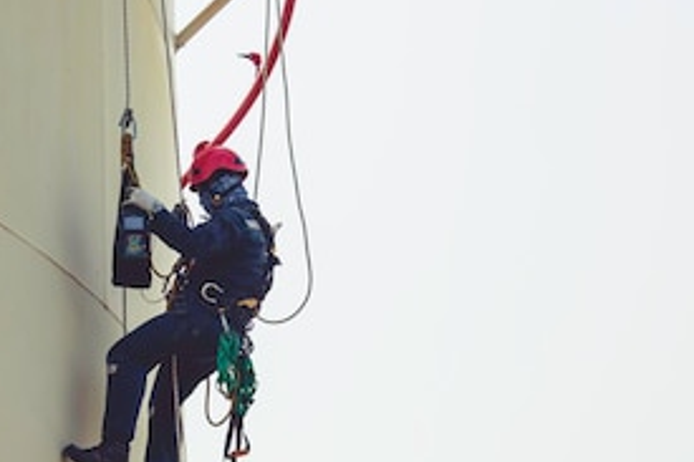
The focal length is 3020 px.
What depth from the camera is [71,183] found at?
16.3m

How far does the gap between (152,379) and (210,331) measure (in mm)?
686

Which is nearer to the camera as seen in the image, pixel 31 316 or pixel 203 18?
pixel 31 316

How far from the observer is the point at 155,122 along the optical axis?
18.7 meters

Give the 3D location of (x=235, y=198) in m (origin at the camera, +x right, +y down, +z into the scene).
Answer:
(-0.63, -0.18, 17.00)

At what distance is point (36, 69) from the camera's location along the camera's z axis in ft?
52.8

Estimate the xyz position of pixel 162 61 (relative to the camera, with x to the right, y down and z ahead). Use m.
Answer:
(-1.14, -1.05, 18.73)

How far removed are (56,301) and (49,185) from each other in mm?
627

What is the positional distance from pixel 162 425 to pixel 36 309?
54.2 inches

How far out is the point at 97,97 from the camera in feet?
55.3

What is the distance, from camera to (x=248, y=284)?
16953mm

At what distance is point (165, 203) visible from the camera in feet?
60.6

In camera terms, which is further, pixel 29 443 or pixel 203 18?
pixel 203 18

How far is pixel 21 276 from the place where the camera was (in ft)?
50.9

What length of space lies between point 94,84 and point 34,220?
1369 millimetres

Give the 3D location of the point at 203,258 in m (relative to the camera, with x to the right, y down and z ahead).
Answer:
(-0.80, 0.16, 16.83)

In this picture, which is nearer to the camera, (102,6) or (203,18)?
(102,6)

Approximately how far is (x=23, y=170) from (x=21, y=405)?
1.28 metres

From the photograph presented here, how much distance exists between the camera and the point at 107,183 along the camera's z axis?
666 inches

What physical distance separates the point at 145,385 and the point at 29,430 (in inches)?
48.2

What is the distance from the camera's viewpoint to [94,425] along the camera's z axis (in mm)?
16310
